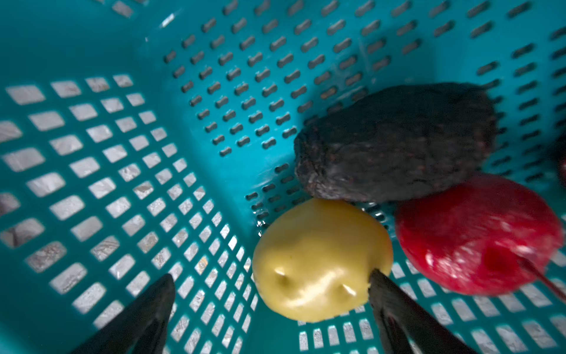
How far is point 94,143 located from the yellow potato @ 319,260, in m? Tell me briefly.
Straight-line distance, point 94,143 to the yellow potato @ 319,260: 0.130 meters.
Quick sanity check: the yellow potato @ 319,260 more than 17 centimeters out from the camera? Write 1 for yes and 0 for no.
0
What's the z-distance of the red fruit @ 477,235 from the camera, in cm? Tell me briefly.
From the viewpoint of this photo, the red fruit @ 477,235 is 8.8 centimeters away.
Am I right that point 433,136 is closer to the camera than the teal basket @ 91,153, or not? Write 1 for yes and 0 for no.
1
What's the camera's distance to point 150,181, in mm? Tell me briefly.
Seen from the camera, point 150,181 lies at a depth of 125 millimeters.
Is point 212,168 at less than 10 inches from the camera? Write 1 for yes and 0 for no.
1
